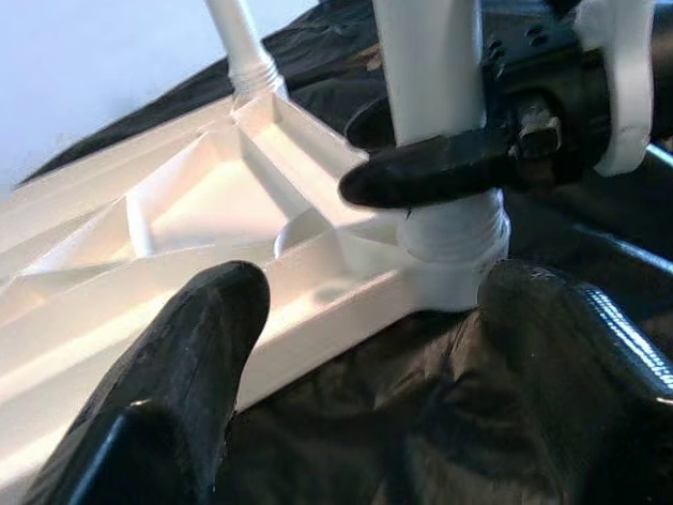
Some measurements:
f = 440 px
Relative to the camera, the spot at pixel <422, 285> sits at a depth of 22.0 cm.
The Euclidean distance from the spot at pixel <6, 184> to the spot at pixel <187, 73> measures 30.3 cm.
Relative to the camera, the spot at pixel <580, 133> sits at a depth of 14.4 cm.
